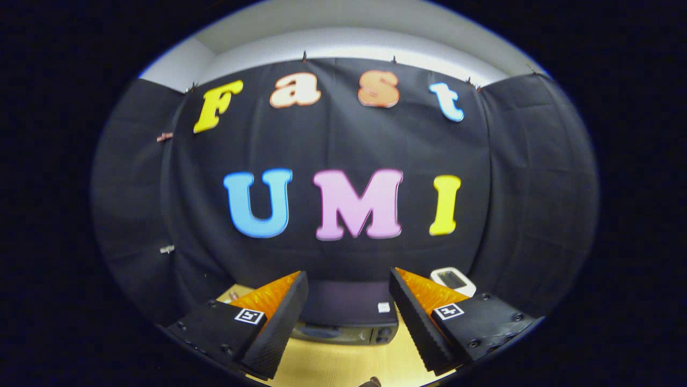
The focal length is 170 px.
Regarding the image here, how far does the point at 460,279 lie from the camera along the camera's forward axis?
1.473ft

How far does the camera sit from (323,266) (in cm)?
67.4

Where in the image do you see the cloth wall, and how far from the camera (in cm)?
(344,145), 67.2 cm

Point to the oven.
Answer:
[348, 317]

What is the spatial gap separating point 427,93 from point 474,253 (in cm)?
101.8

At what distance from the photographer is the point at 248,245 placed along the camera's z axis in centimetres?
66.0

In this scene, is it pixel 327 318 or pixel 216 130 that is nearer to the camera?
pixel 327 318

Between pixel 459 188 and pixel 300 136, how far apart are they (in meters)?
0.769

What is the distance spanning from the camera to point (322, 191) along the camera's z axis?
671 millimetres

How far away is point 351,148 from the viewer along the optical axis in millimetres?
674

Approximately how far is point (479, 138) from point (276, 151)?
1039mm

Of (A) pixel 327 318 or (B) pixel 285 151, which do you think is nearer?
(A) pixel 327 318

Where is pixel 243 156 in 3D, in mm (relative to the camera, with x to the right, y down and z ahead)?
(-472, -204, 654)

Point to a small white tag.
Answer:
[382, 307]

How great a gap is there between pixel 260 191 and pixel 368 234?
0.492 m

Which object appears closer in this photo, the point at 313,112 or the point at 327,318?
the point at 327,318

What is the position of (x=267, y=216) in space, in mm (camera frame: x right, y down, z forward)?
(-341, 96, 663)

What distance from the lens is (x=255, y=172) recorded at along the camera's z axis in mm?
659

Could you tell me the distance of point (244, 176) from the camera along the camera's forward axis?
65.5 centimetres

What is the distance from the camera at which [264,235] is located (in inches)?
26.06

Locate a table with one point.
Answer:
[344,368]
